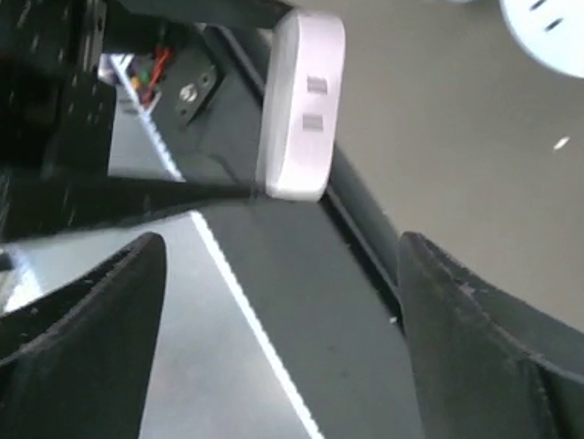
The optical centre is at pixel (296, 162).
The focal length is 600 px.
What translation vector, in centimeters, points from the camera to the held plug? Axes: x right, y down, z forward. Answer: 0.3, -1.9, 19.9
